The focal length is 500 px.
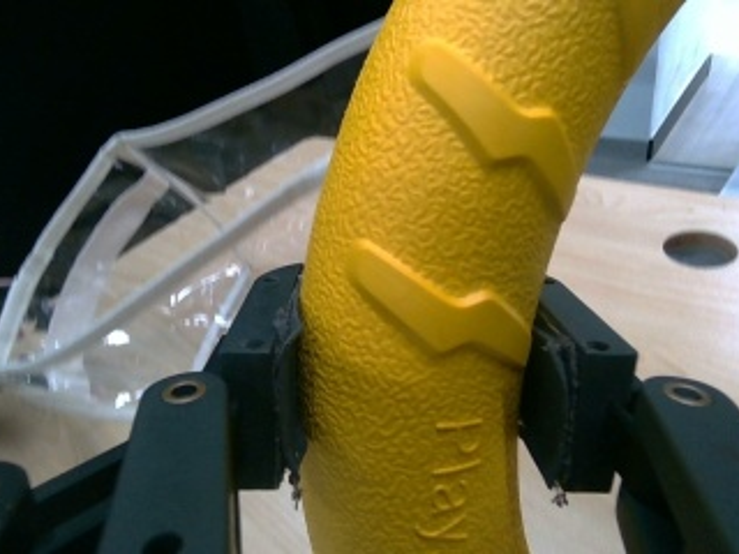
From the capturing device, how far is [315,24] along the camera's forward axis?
147.2cm

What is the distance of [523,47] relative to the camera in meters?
0.06

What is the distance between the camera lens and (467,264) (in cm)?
7.0

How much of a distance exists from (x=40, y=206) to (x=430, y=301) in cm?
138.7

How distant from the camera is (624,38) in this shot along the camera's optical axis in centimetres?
6.7

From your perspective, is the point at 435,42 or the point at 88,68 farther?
the point at 88,68

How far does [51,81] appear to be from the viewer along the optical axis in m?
1.12

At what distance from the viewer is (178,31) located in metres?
1.29

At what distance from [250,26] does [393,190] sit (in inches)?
62.31

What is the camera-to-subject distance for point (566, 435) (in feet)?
0.24

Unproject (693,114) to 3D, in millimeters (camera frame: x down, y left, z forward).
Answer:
(-573, -1140, 1770)

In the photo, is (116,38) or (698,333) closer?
(698,333)

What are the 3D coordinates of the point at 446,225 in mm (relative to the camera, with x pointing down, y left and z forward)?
(-7, -10, 69)

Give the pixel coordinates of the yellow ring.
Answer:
(439, 287)

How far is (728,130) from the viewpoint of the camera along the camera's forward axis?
1.64 meters

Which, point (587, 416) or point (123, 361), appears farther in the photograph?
point (123, 361)

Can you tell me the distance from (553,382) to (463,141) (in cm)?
3.8

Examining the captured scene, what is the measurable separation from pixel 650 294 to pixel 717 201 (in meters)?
0.14
